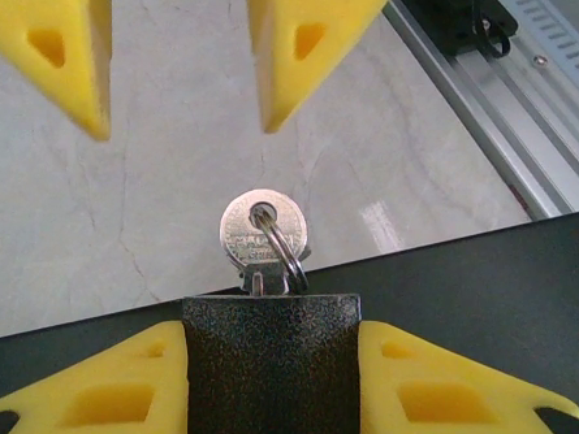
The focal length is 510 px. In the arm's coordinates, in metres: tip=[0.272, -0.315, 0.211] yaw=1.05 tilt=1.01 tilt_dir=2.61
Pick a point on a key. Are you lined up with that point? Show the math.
Key: pixel (263, 230)
Spot straight below the gripper: (275, 355)
Gap right in the picture ≈ -0.002 m
Gap up in the picture ≈ 0.022 m
Picture right, in the arm's axes = (cos(yaw), sin(yaw)) = (cos(1.05), sin(1.05)) = (0.498, 0.867)
Picture up, in the arm's axes = (-sin(yaw), cos(yaw)) = (-0.867, 0.498)
Move = gap right · picture right + gap up · picture up = -0.002 · (0.498, 0.867) + 0.022 · (-0.867, 0.498) = (-0.020, 0.009) m
New position = tip + move = (0.272, -0.315) + (-0.020, 0.009) = (0.252, -0.306) m
Length of the move = √((-0.020)² + 0.009²) = 0.022 m
Lined up (within 0.02 m)? 0.022 ≥ 0.02, so no
